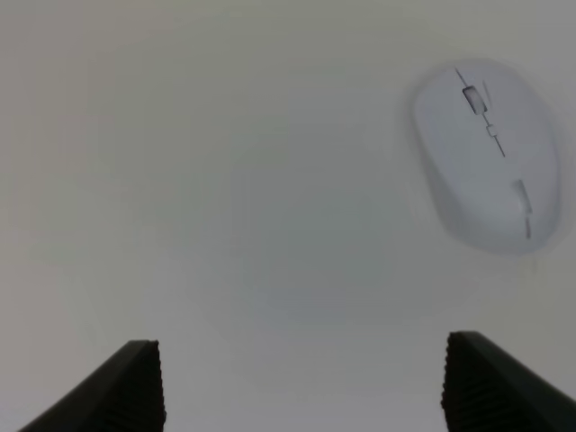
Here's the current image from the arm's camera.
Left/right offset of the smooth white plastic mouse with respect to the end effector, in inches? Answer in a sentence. That's 3.7 inches to the right.
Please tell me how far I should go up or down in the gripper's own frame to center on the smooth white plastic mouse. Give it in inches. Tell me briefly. About 0.4 inches up.
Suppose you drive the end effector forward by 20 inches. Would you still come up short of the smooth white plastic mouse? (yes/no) no
